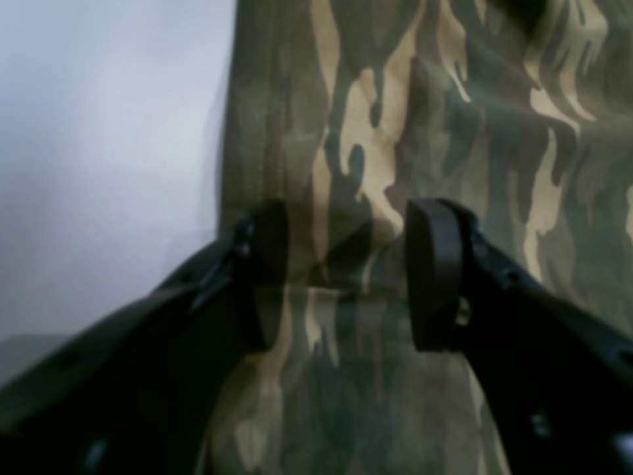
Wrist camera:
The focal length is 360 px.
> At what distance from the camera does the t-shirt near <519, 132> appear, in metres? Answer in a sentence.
In this image, the depth of the t-shirt near <519, 132> is roughly 0.137m.
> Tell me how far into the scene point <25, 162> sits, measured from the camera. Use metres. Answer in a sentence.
From where the picture was taken, point <25, 162> is about 0.117m away.
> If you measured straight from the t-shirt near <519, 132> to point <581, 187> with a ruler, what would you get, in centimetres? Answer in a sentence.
Going straight from the t-shirt near <519, 132> to point <581, 187> covers 4.1cm.
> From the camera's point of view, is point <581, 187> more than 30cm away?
No
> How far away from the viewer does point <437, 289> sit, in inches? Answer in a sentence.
The camera sees point <437, 289> at a depth of 3.3in.
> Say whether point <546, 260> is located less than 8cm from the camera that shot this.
No
